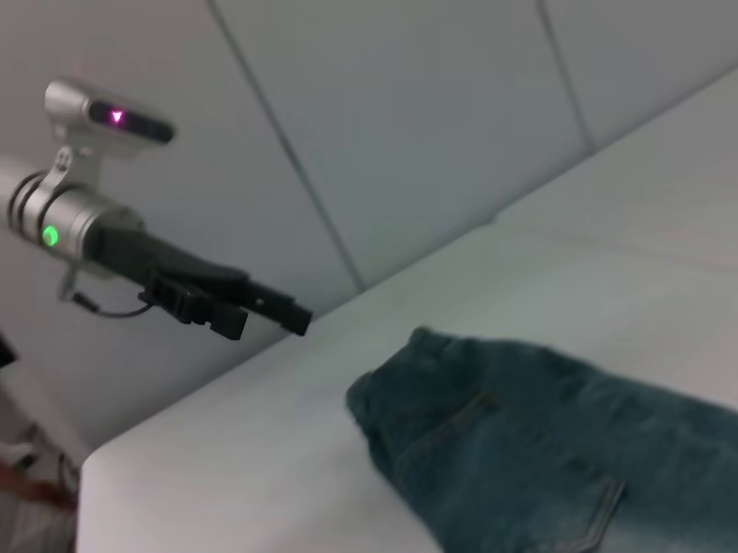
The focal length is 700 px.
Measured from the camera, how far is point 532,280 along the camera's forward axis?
0.720m

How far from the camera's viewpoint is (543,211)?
87.7 cm

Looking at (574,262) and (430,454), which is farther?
(574,262)

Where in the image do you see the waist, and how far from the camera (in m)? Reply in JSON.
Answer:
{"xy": [392, 392], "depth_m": 0.581}

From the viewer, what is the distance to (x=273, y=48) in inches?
30.54

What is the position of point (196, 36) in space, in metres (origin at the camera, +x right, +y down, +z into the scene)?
(-0.191, -0.257, 0.745)

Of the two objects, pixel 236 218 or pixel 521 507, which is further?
pixel 236 218

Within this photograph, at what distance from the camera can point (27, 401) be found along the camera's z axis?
1.591m

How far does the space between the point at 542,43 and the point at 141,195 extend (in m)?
0.525

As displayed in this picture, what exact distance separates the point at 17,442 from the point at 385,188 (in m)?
3.043

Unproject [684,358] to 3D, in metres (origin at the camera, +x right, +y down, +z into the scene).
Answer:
(0.217, 0.057, 0.497)

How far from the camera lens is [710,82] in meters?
1.011

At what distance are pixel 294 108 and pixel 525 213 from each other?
12.60 inches

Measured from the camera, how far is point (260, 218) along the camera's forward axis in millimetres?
823

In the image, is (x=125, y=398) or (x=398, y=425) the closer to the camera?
(x=398, y=425)

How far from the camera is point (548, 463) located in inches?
18.12

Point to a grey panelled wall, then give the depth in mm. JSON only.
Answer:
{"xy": [438, 116], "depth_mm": 868}

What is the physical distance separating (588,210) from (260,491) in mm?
489

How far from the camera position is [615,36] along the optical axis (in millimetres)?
927
